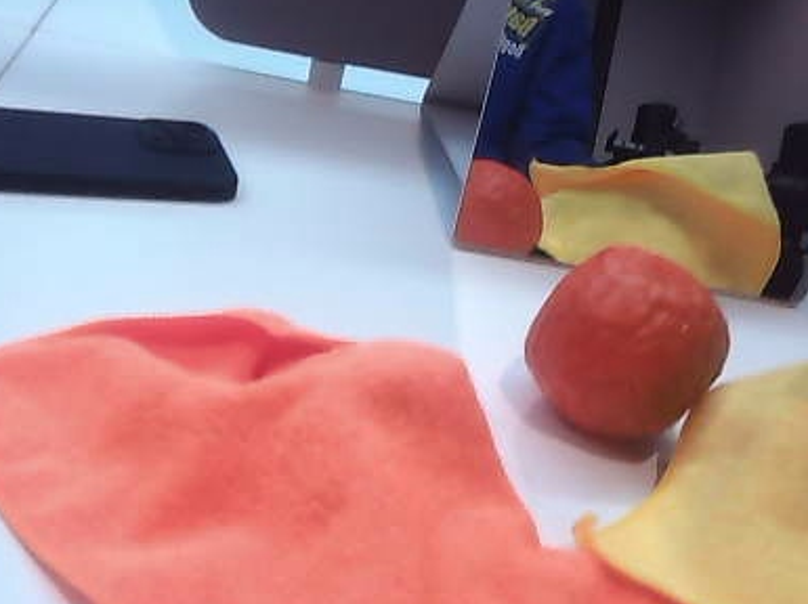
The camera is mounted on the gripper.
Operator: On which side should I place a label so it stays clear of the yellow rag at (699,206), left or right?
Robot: left
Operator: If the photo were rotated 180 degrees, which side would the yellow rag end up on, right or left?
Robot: left
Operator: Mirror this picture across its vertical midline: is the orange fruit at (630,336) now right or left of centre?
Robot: left
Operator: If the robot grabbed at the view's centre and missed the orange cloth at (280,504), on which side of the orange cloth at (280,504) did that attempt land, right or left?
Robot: right
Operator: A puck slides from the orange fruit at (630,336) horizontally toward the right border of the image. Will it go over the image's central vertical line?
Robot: no
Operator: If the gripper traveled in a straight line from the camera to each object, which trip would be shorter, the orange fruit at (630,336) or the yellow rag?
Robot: the orange fruit
